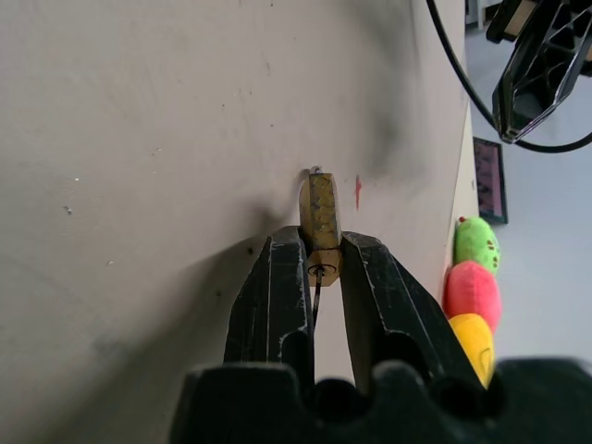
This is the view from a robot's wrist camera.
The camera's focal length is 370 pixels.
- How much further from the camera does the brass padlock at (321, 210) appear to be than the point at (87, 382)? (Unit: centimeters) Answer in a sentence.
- The brass padlock at (321, 210) is 4.4 centimeters farther back.
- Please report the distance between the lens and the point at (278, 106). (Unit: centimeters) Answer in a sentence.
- Its depth is about 11.5 centimeters.
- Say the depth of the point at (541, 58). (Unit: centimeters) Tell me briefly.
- Depth: 16.6 centimeters.
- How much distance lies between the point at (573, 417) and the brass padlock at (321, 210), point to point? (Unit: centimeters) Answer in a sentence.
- My estimate is 7.5 centimeters.
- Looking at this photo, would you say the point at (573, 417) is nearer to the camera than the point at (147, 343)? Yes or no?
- yes
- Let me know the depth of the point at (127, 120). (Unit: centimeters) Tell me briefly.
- 7.2 centimeters from the camera.
